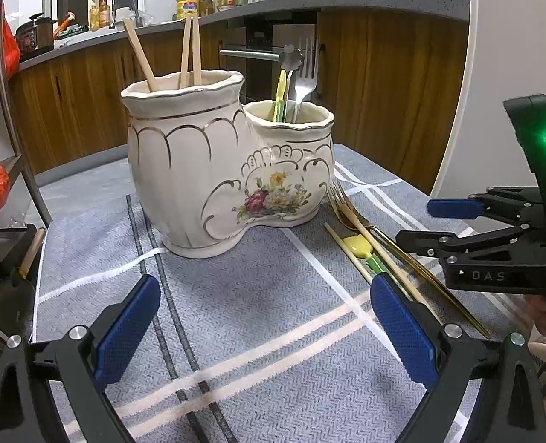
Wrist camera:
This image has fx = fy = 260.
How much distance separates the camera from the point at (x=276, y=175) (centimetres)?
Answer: about 19.3 centimetres
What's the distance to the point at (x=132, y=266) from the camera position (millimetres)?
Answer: about 191 millimetres
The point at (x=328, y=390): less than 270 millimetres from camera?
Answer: yes
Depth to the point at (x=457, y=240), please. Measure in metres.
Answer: about 0.142 metres
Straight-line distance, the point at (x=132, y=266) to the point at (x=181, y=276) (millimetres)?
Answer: about 44 millimetres
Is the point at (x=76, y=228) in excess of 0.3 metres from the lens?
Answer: no
